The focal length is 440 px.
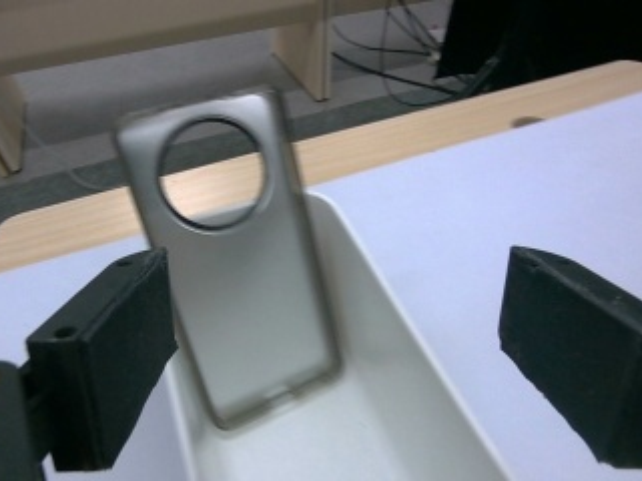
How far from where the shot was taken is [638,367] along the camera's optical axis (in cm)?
6.7

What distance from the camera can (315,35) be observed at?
1637 millimetres

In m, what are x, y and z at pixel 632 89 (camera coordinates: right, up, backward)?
(0.384, 0.187, -0.551)

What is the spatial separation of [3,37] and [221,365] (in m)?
1.470

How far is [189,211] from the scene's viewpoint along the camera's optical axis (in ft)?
1.269

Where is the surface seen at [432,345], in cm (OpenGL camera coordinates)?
(6.9, -6.6, -27.5)

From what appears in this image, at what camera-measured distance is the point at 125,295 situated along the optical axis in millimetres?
74

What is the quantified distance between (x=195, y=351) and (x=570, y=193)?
0.337 meters

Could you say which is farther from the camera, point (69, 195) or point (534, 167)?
point (69, 195)

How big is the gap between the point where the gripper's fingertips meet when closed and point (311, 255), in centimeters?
12.0

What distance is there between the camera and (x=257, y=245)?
220 millimetres

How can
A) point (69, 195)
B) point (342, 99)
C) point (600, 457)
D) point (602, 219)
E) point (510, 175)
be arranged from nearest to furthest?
point (600, 457) → point (602, 219) → point (510, 175) → point (69, 195) → point (342, 99)

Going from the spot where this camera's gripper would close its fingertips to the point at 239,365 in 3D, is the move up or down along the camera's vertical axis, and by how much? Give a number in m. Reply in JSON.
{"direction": "down", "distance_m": 0.060}

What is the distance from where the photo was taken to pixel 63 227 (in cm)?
37.6

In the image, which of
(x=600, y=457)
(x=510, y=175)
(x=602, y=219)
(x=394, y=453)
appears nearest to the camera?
(x=600, y=457)

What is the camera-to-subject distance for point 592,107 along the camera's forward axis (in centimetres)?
48.2

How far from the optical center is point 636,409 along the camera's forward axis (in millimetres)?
69

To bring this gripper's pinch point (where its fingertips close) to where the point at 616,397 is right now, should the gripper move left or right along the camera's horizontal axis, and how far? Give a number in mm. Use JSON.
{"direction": "right", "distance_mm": 42}

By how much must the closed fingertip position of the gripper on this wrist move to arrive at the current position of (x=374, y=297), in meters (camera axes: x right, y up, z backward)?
(0.019, -0.018, -0.084)

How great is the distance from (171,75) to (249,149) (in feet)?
2.506

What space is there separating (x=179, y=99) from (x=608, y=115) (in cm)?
171.8

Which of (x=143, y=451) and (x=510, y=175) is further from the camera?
(x=510, y=175)

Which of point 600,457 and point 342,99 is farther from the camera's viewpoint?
point 342,99

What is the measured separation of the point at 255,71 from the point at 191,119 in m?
1.983

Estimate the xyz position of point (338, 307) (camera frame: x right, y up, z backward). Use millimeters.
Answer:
(10, -39, -256)

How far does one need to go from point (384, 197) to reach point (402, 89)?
5.389ft

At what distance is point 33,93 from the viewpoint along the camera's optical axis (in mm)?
1879
